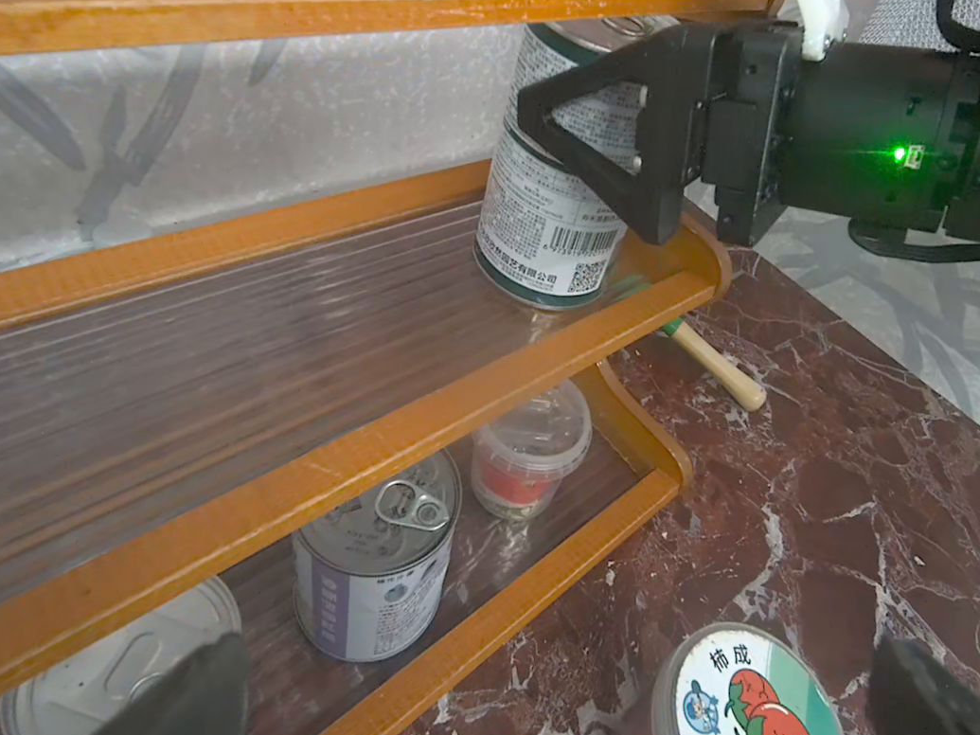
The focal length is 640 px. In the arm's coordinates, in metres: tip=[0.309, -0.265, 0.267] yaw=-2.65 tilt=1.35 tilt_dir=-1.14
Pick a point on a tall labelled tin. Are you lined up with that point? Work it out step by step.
Tall labelled tin: at (546, 231)
Spot straight below the gripper: below the image
Gap right in the image ≈ 0.011 m
Gap up in the image ≈ 0.197 m
Image right, in the arm's axes = (cos(yaw), sin(yaw)) = (cos(-2.65), sin(-2.65)) = (-0.882, -0.472)
Image up, in the arm's axes = (-sin(yaw), cos(yaw)) = (0.472, -0.882)
Move = gap right × image right + gap up × image up = 0.011 × (-0.882, -0.472) + 0.197 × (0.472, -0.882) = (0.083, -0.179) m
New position = tip + move = (0.309, -0.265) + (0.083, -0.179) = (0.392, -0.444) m
Distance to move = √(0.083² + (-0.179)²) = 0.197 m
Lined up (within 0.02 m)? 0.197 ≥ 0.02, so no
